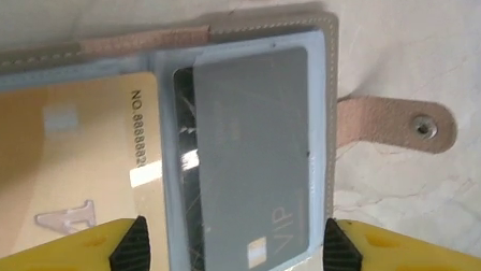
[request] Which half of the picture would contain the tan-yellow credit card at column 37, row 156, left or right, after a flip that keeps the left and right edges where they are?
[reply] left
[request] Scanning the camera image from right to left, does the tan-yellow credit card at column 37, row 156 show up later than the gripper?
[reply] yes
